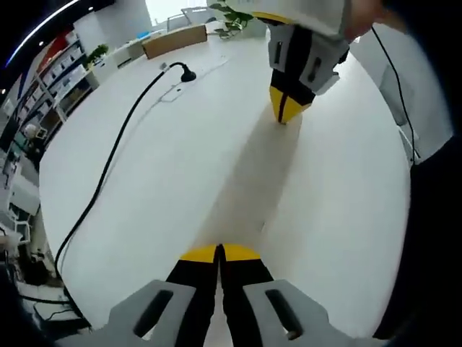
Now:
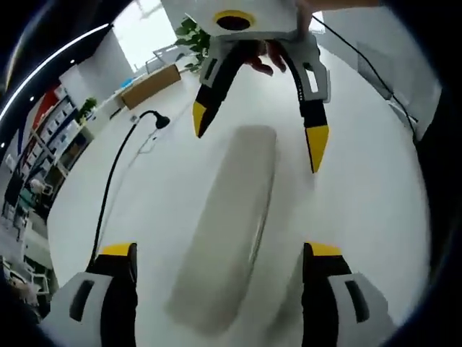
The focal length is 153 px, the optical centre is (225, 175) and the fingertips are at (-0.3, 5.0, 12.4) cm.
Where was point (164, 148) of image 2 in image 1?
[186, 102]
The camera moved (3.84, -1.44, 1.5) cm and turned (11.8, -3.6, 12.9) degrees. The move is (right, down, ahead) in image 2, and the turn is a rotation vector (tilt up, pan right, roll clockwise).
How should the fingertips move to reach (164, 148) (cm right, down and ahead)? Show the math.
Match in image 1: (186, 102)
Lens distortion: small
Without the rotation = (186, 102) rotated by (-11.8, 3.6, -12.9) degrees = (188, 147)
Parallax in x = 188 - 164 = 24 px
Pixels from centre = 188 - 225 = -37 px
Depth = (focal length * move right - pixels from centre * move ahead) / parallax = (153 * 3.84 - (-37) * 1.5) / 24 = (587.52 - (-55.5)) / 24 = 643.02 / 24 = 26.8 cm
Right of the camera ≈ -11.4 cm
Down from the camera ≈ -5.0 cm
From the fingertips = (right, down, depth) - fingertips = (-11.4, -5.0, 26.8) - (-0.3, 5.0, 12.4) = (-11.1, -10.0, 14.4) cm
Between the fingers? no
